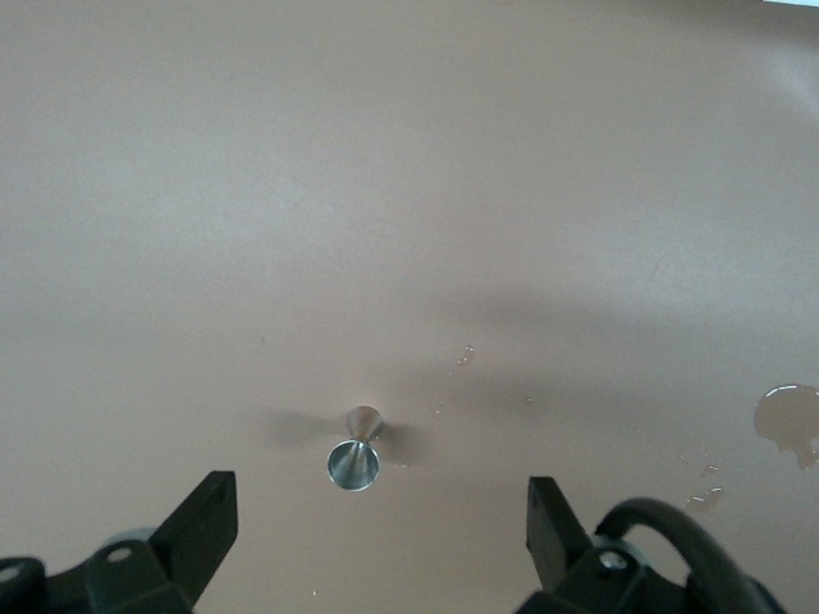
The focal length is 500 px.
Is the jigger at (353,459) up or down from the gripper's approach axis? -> down
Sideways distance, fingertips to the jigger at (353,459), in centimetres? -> 4.6 centimetres left
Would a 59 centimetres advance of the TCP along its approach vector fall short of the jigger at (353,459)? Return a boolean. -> false
